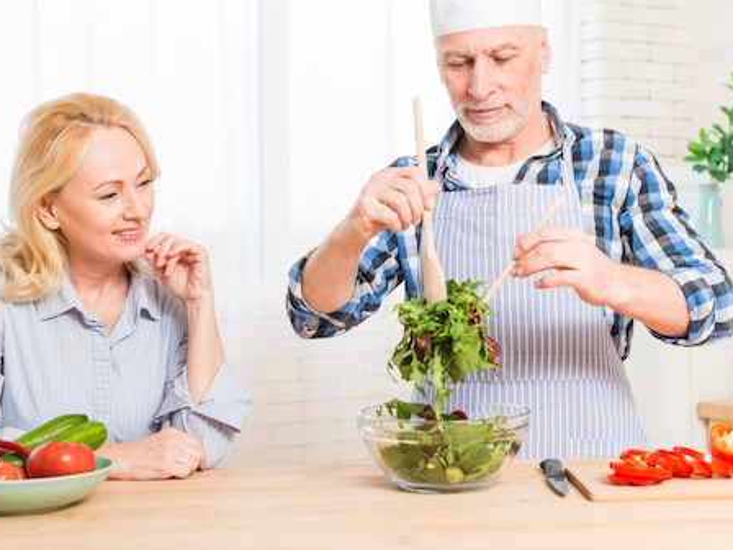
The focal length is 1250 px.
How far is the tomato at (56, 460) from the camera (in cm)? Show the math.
Edge pixels: (26, 462), (95, 455)
True size ≈ 11.4 cm
Apparent size = sqrt((95 - 26)^2 + (462 - 455)^2) = 69 px
Depth = focal length * true size / apparent size = 1250 * 11.4 / 69 = 206.5 cm
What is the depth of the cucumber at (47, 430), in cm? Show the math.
Edge pixels: (21, 446), (81, 414)
True size ≈ 12.4 cm
Apparent size = sqrt((81 - 21)^2 + (446 - 414)^2) = 68 px
Depth = focal length * true size / apparent size = 1250 * 12.4 / 68 = 227.9 cm
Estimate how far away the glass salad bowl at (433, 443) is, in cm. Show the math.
Edge pixels: (359, 432), (526, 435)
True size ≈ 27.8 cm
Apparent size = sqrt((526 - 359)^2 + (435 - 432)^2) = 167 px
Depth = focal length * true size / apparent size = 1250 * 27.8 / 167 = 208.1 cm
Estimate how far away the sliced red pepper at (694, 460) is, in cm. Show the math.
Edge pixels: (671, 449), (711, 477)
True size ≈ 8.5 cm
Apparent size = sqrt((711 - 671)^2 + (477 - 449)^2) = 49 px
Depth = focal length * true size / apparent size = 1250 * 8.5 / 49 = 216.8 cm
